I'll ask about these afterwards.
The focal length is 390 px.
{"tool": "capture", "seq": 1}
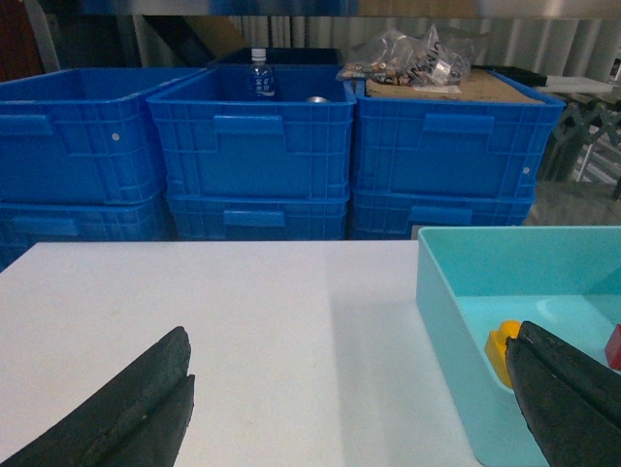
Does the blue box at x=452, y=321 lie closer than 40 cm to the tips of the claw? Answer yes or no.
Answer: Yes
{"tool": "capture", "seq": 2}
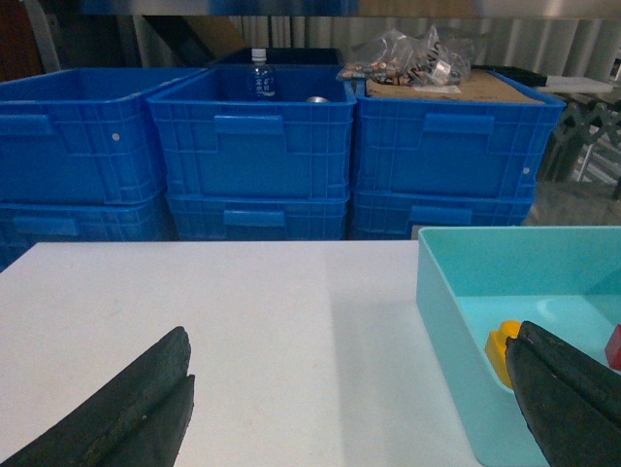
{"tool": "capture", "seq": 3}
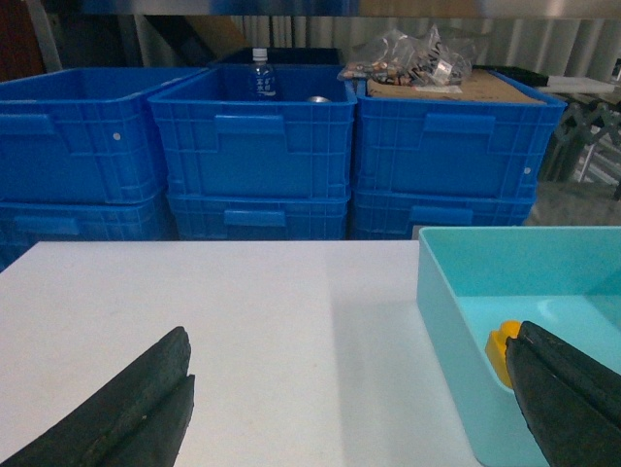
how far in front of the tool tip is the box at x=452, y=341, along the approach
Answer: Around 18.9 cm forward.
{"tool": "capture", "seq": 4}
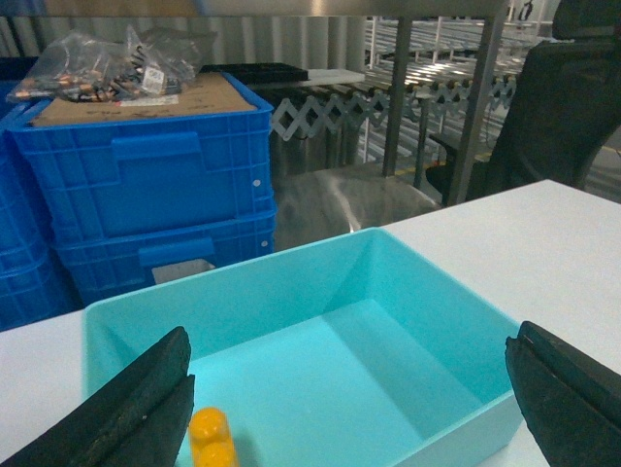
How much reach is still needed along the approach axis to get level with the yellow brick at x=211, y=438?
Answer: About 9.7 cm.
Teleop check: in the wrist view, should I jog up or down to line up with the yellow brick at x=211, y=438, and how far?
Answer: You need 19.5 cm down.
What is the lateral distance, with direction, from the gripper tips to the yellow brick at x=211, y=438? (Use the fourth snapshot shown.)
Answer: 8.6 cm to the left or so.
